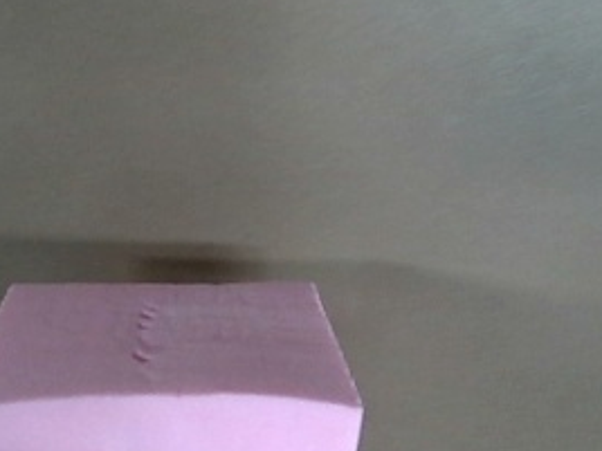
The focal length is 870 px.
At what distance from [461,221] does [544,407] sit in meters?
0.054

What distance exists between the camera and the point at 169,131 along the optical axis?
21.1cm

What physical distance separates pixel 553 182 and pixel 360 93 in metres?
0.052

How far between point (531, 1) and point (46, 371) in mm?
139

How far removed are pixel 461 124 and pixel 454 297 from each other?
0.143ft

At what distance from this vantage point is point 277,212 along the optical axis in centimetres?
21.6

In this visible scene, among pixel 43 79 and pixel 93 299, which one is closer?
pixel 93 299

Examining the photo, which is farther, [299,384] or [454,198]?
[454,198]

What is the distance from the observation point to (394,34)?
0.206m

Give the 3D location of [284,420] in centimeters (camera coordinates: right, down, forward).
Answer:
(-0.3, 2.9, 12.9)

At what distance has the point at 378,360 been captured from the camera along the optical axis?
0.744 ft

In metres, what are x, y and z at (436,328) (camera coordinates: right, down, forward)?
(0.034, 0.026, 0.225)

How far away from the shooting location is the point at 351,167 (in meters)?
0.214

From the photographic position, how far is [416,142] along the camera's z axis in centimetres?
21.3

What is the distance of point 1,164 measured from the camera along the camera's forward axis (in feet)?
0.695

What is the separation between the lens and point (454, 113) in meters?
0.211

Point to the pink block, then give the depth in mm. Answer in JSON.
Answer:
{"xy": [149, 425], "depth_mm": 127}

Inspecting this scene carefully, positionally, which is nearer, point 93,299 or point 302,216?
point 93,299
